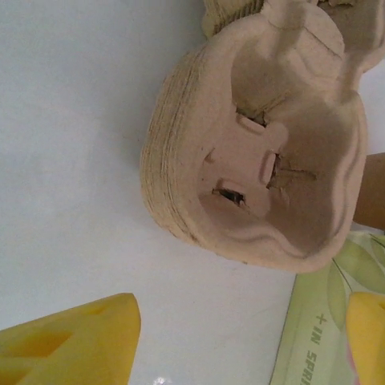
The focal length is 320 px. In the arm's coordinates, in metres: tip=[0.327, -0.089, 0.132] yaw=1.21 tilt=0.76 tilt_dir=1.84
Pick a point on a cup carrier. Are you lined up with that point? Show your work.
Cup carrier: pixel (261, 161)
Where the gripper would land if lowered straight down: (124, 249)
Gap right in the image: about 0.065 m
Gap up in the image: about 0.050 m
Image right, in the arm's axes = (cos(yaw), sin(yaw)) = (cos(1.21), sin(1.21)) = (0.353, 0.936)
Image up, in the arm's axes = (-sin(yaw), cos(yaw)) = (-0.936, 0.353)
Move = gap right * image right + gap up * image up = 0.065 * (0.353, 0.936) + 0.050 * (-0.936, 0.353) = (-0.024, 0.078) m
New position = tip + move = (0.327, -0.089) + (-0.024, 0.078) = (0.303, -0.011) m
Distance to move = sqrt((-0.024)^2 + 0.078^2) = 0.082 m
Lined up (within 0.02 m)? 0.082 >= 0.02, so no
